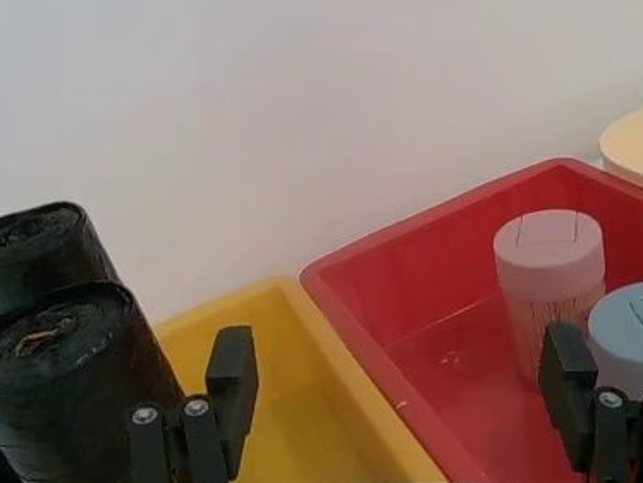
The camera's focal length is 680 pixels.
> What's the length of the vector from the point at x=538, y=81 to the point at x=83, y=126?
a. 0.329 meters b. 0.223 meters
a
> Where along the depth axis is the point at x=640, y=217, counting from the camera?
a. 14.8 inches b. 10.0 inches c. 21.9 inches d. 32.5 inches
a
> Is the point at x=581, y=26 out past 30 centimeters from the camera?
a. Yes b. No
a
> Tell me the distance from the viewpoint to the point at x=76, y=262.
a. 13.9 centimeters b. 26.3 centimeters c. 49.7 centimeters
b
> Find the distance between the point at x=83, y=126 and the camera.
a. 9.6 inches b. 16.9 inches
b
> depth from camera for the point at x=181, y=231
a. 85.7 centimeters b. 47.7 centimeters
b
